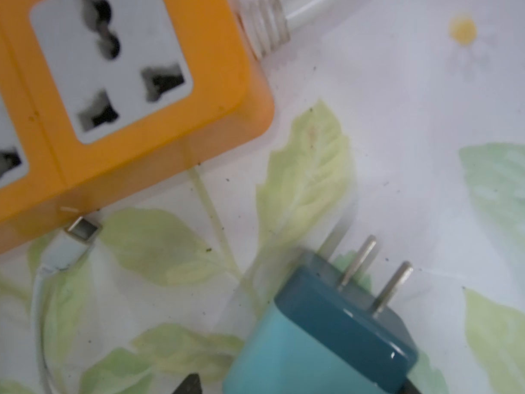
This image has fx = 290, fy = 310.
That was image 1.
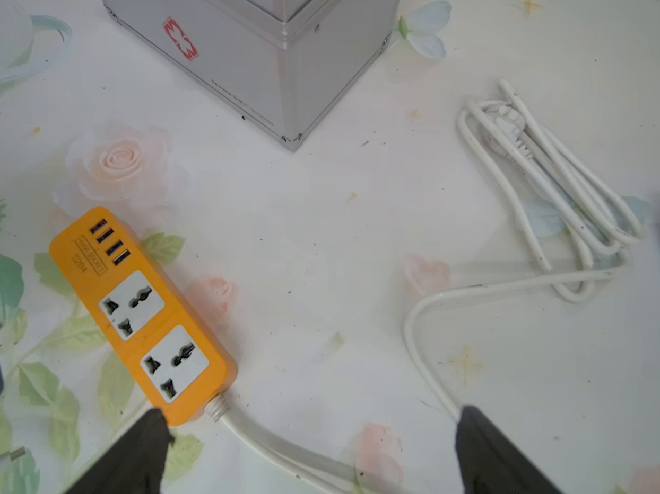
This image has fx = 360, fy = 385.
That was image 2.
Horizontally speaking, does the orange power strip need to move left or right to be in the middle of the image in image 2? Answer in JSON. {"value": "right"}
